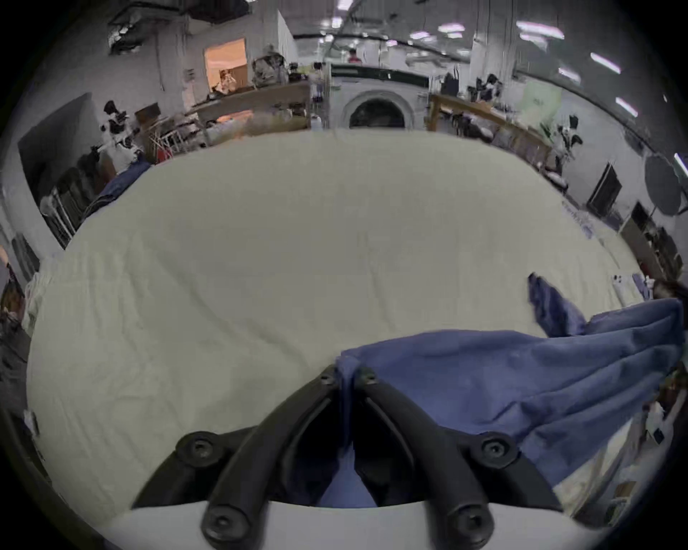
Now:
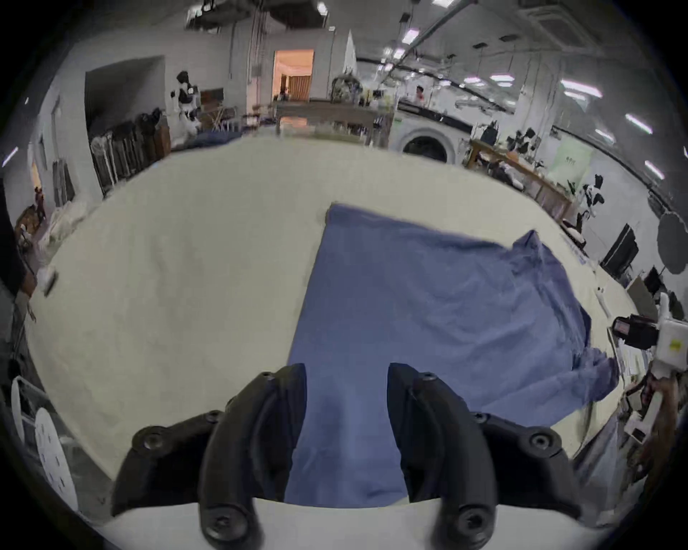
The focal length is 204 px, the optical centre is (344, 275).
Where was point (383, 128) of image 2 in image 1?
[324, 101]
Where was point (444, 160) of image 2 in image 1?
[402, 124]
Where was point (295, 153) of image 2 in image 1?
[189, 180]
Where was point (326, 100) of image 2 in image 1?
[249, 86]
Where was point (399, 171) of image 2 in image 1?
[331, 162]
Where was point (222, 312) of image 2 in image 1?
out of view
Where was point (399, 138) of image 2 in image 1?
[342, 107]
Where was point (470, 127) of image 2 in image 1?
[424, 79]
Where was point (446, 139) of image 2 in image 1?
[399, 98]
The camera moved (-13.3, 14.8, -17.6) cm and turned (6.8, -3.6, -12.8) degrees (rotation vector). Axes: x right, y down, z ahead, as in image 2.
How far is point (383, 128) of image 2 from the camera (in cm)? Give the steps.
Match in image 1: (324, 101)
Lens distortion: too large to triangulate
Estimated depth ≈ 124.6 cm
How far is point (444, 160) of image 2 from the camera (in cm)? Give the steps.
Match in image 1: (402, 124)
Lens distortion: too large to triangulate
Estimated depth ≈ 124.6 cm
